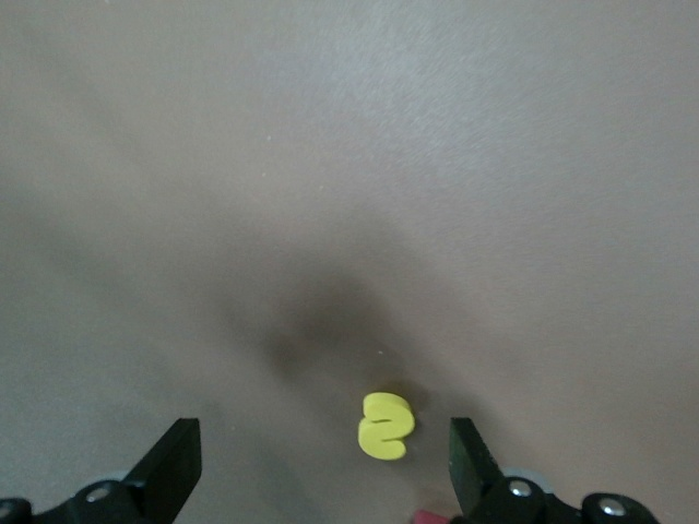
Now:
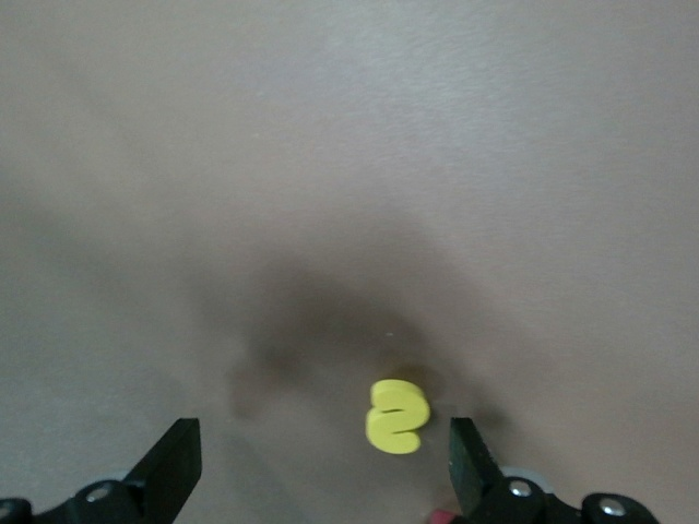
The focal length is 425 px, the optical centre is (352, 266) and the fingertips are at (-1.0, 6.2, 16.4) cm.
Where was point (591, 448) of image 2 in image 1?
[565, 447]
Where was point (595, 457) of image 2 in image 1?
[569, 456]
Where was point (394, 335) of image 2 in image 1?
[384, 352]
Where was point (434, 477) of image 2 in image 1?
[416, 480]
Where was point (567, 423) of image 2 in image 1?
[543, 425]
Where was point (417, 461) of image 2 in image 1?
[403, 465]
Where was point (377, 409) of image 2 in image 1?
[368, 419]
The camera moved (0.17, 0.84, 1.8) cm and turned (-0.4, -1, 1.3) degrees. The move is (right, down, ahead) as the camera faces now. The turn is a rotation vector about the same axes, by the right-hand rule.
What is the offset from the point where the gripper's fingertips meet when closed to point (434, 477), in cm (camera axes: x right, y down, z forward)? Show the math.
Match in image 1: (416, 480)
Lens distortion: small
Without the rotation = (416, 480) rotated by (0.4, 1, -1.3) degrees = (428, 475)
Shift in x = 428 − 434 = -6 px, too small to triangulate
Depth by eye ≈ 15.6 cm
Right of the camera = (x − centre x) × depth / focal length = (434 − 352) × 15.6 / 425 = 3.0 cm
Down from the camera = (y − centre y) × depth / focal length = (477 − 266) × 15.6 / 425 = 7.7 cm
Offset = (right, down, depth) − fingertips = (3.0, 7.7, 15.6) − (-1.0, 6.2, 16.4) = (4.0, 1.5, -0.8) cm
If I closed now, would that point be between the fingertips? maybe
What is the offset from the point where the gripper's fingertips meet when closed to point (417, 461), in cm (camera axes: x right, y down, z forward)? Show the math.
Match in image 1: (403, 465)
Lens distortion: small
Without the rotation = (403, 465) rotated by (0.4, 1, -1.3) degrees = (415, 461)
Shift in x = 415 − 417 = -2 px, too small to triangulate
Depth by eye ≈ 15.5 cm
Right of the camera = (x − centre x) × depth / focal length = (417 − 352) × 15.5 / 425 = 2.4 cm
Down from the camera = (y − centre y) × depth / focal length = (461 − 266) × 15.5 / 425 = 7.1 cm
Offset = (right, down, depth) − fingertips = (2.4, 7.1, 15.5) − (-1.0, 6.2, 16.4) = (3.4, 0.9, -0.9) cm
If I closed now, would that point be between the fingertips? maybe
